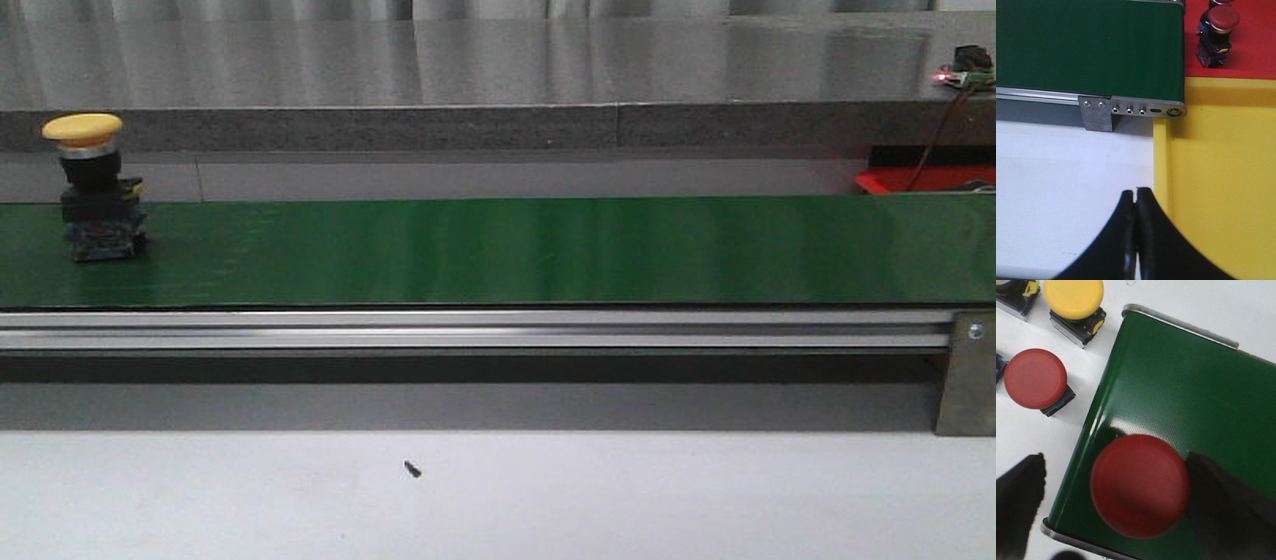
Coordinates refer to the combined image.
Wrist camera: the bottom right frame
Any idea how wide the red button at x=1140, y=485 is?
0.037 metres
